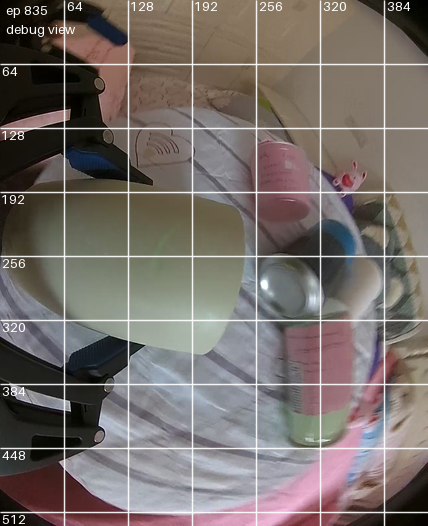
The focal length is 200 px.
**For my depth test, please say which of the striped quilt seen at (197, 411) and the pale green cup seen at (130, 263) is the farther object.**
The striped quilt.

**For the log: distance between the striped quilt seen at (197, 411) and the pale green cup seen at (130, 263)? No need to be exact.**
135 millimetres.

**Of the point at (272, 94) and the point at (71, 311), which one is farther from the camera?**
The point at (272, 94).

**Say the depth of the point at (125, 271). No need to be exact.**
68 millimetres.

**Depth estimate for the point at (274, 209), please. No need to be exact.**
193 millimetres.

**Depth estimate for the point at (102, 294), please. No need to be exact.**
69 millimetres.

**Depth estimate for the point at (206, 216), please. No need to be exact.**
80 millimetres.

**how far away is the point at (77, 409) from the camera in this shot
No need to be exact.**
56 millimetres.

